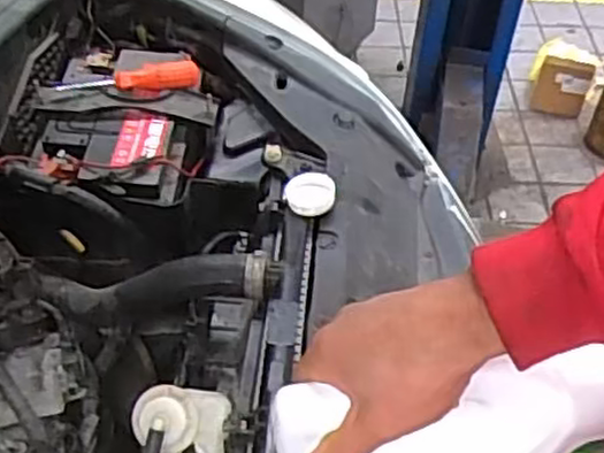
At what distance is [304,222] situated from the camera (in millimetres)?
839

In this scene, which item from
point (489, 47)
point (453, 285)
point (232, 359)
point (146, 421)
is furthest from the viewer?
point (489, 47)

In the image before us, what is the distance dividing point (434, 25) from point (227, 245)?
4.273ft

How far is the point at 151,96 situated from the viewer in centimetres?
95.2

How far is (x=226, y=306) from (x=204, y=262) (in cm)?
11.0

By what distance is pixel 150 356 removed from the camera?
107.3cm

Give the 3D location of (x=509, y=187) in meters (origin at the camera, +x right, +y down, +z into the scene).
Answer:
(0.542, -0.101, 2.169)

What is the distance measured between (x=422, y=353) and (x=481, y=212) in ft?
5.549

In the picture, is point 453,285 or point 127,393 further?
point 127,393

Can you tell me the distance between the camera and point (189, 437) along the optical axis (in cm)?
60.8

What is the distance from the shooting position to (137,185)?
2.859 feet

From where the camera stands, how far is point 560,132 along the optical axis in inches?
91.25

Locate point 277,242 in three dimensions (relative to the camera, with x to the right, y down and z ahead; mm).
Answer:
(-25, 16, 854)

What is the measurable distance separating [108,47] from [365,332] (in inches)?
29.99

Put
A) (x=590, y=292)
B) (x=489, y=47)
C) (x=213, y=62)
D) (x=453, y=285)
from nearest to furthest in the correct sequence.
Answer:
(x=590, y=292) < (x=453, y=285) < (x=213, y=62) < (x=489, y=47)

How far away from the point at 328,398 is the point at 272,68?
59.0cm

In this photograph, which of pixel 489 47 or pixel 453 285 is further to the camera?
pixel 489 47

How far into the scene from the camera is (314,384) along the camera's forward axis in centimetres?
48.5

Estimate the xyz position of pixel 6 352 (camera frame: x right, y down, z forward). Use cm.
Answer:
(-27.0, 11.5, 74.1)

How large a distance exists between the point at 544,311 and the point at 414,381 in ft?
0.252

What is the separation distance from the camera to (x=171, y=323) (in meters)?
1.068

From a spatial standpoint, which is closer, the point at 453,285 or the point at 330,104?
the point at 453,285

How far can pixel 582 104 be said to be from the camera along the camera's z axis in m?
2.347
